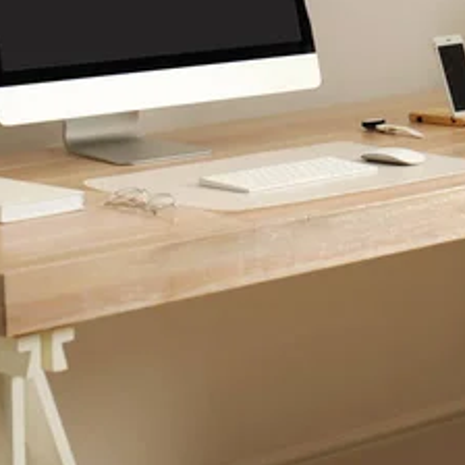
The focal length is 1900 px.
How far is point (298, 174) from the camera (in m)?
2.758
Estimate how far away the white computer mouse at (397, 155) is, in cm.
290.6
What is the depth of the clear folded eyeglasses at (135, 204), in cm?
256.2
